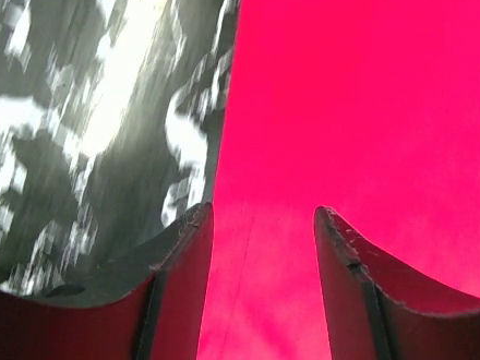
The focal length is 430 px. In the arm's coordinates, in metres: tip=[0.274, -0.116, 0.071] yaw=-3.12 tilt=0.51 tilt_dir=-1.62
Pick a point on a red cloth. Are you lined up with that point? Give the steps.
Red cloth: pixel (423, 83)
Where the gripper would land: (259, 156)
Offset right in the image ≈ 0.077 m
Offset up in the image ≈ 0.037 m
Image right, in the arm's axes = (cos(yaw), sin(yaw)) = (cos(-3.12), sin(-3.12)) = (-1.000, -0.022)
Image up, in the arm's axes = (-sin(yaw), cos(yaw)) = (0.022, -1.000)
Move = offset right × image right + offset up × image up = 0.077 × (-1.000, -0.022) + 0.037 × (0.022, -1.000) = (-0.076, -0.039) m
Goal = tip + move = (0.274, -0.116) + (-0.076, -0.039) = (0.198, -0.155) m
Distance to move = √((-0.076)² + (-0.039)²) = 0.085 m
Lined up (within 0.02 m)? 0.085 ≥ 0.02, so no
